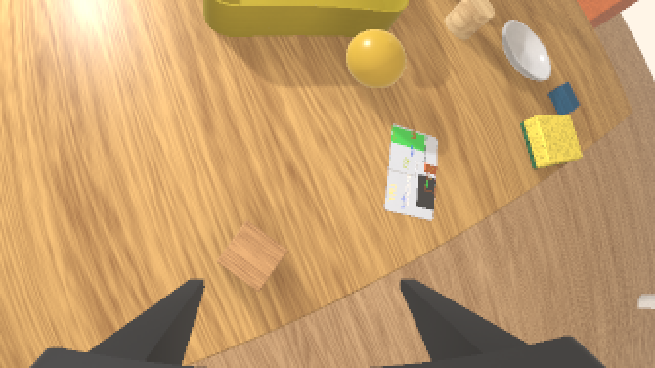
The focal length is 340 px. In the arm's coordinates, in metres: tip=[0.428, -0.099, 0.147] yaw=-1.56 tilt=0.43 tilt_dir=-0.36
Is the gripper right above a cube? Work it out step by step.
Cube: pixel (253, 255)
Going straight down, the gripper lands at: (267, 271)
Gap right in the picture ≈ -0.015 m
Gap up in the picture ≈ 0.013 m
Picture right, in the arm's axes = (cos(yaw), sin(yaw)) = (cos(-1.56), sin(-1.56)) = (0.011, -1.000)
Picture up, in the arm's axes = (-sin(yaw), cos(yaw)) = (1.000, 0.011)
Move = gap right × picture right + gap up × picture up = -0.015 × (0.011, -1.000) + 0.013 × (1.000, 0.011) = (0.013, 0.015) m
New position = tip + move = (0.428, -0.099) + (0.013, 0.015) = (0.441, -0.084) m
Distance to move = √(0.013² + 0.015²) = 0.01985 m
Lined up (within 0.02 m)? 0.01985 < 0.02, so yes
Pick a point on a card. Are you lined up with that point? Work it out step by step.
Card: pixel (411, 173)
Going straight down, the gripper lands at: (267, 271)
Gap right in the picture ≈ 0.138 m
Gap up in the picture ≈ 0.090 m
Picture right, in the arm's axes = (cos(yaw), sin(yaw)) = (cos(-1.56), sin(-1.56)) = (0.011, -1.000)
Picture up, in the arm's axes = (-sin(yaw), cos(yaw)) = (1.000, 0.011)
Move = gap right × picture right + gap up × picture up = 0.138 × (0.011, -1.000) + 0.090 × (1.000, 0.011) = (0.092, -0.137) m
New position = tip + move = (0.428, -0.099) + (0.092, -0.137) = (0.520, -0.236) m
Distance to move = √(0.092² + (-0.137)²) = 0.165 m
Lined up (within 0.02 m)? 0.165 ≥ 0.02, so no
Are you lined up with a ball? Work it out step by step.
Ball: pixel (376, 59)
Going straight down, the gripper lands at: (267, 271)
Gap right in the picture ≈ 0.086 m
Gap up in the picture ≈ 0.176 m
Picture right, in the arm's axes = (cos(yaw), sin(yaw)) = (cos(-1.56), sin(-1.56)) = (0.011, -1.000)
Picture up, in the arm's axes = (-sin(yaw), cos(yaw)) = (1.000, 0.011)
Move = gap right × picture right + gap up × picture up = 0.086 × (0.011, -1.000) + 0.176 × (1.000, 0.011) = (0.177, -0.084) m
New position = tip + move = (0.428, -0.099) + (0.177, -0.084) = (0.605, -0.183) m
Distance to move = √(0.177² + (-0.084)²) = 0.196 m
Lined up (within 0.02 m)? 0.196 ≥ 0.02, so no
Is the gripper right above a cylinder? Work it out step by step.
Cylinder: pixel (470, 14)
Going straight down, the gripper lands at: (267, 271)
Gap right in the picture ≈ 0.225 m
Gap up in the picture ≈ 0.278 m
Picture right, in the arm's axes = (cos(yaw), sin(yaw)) = (cos(-1.56), sin(-1.56)) = (0.011, -1.000)
Picture up, in the arm's axes = (-sin(yaw), cos(yaw)) = (1.000, 0.011)
Move = gap right × picture right + gap up × picture up = 0.225 × (0.011, -1.000) + 0.278 × (1.000, 0.011) = (0.280, -0.222) m
New position = tip + move = (0.428, -0.099) + (0.280, -0.222) = (0.708, -0.321) m
Distance to move = √(0.280² + (-0.222)²) = 0.357 m
Lined up (within 0.02 m)? 0.357 ≥ 0.02, so no
